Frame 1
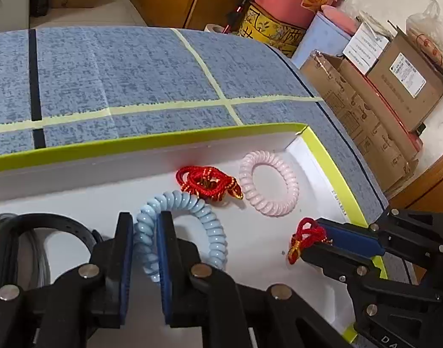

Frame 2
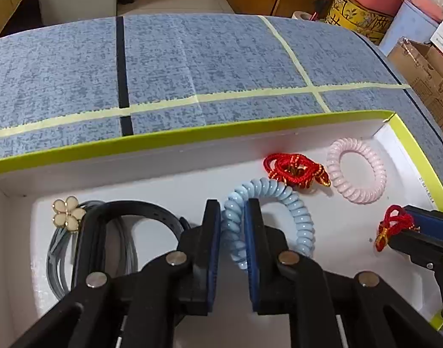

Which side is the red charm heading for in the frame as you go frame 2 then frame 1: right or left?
Left
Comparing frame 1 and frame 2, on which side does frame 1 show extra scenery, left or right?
Right
